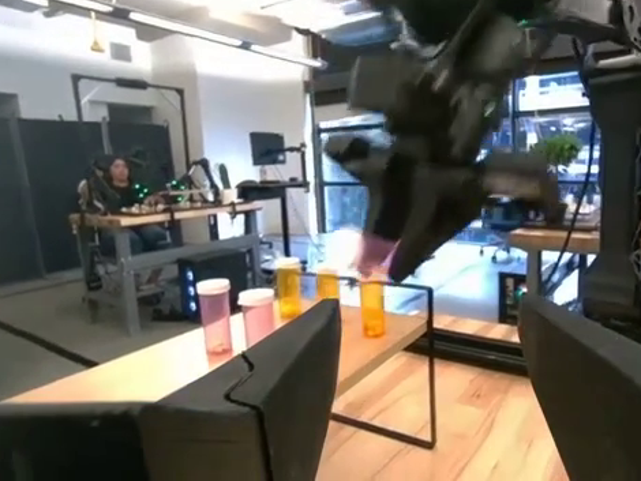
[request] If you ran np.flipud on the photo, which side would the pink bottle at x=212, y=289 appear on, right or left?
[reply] left
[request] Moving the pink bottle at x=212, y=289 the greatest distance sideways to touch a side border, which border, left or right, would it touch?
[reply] right
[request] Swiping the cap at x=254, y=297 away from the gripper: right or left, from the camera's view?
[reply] left
